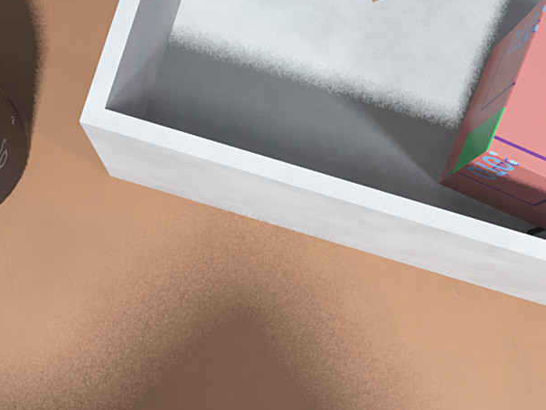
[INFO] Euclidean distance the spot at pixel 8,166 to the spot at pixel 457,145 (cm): 24
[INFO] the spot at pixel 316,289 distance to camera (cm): 48
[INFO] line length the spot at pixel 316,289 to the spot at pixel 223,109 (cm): 11
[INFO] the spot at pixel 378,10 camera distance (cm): 50
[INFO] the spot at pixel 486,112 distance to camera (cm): 44
